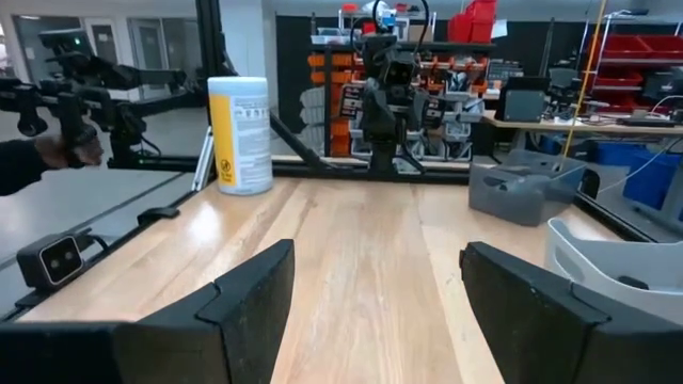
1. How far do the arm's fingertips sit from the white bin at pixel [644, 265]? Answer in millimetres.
437 millimetres
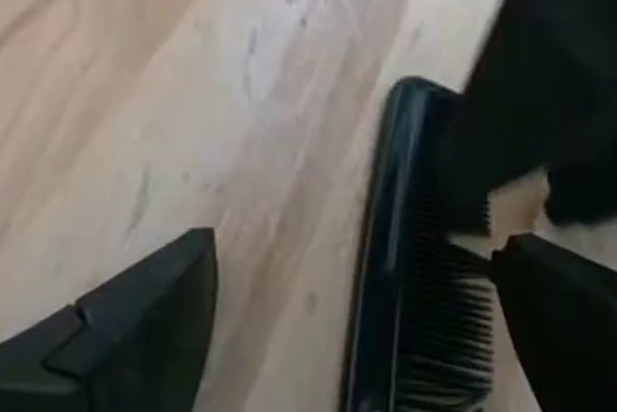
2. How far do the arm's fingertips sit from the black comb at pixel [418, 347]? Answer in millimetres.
19 millimetres
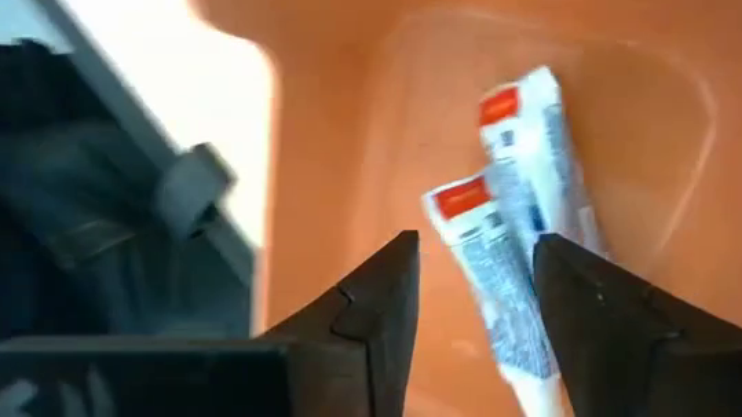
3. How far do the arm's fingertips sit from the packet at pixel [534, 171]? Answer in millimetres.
43 millimetres
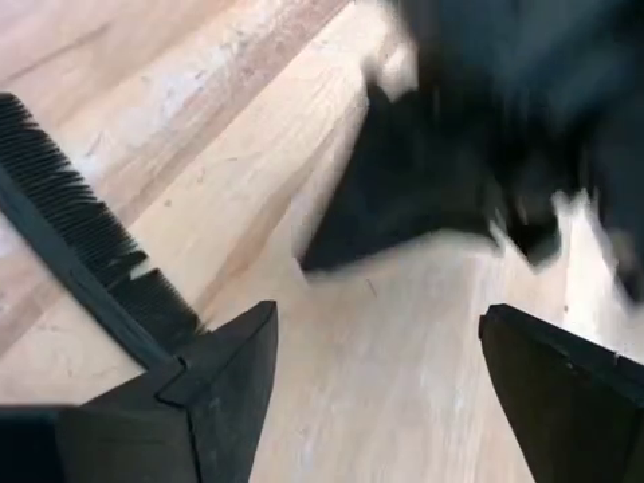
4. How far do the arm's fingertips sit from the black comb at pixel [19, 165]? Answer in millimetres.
139 millimetres
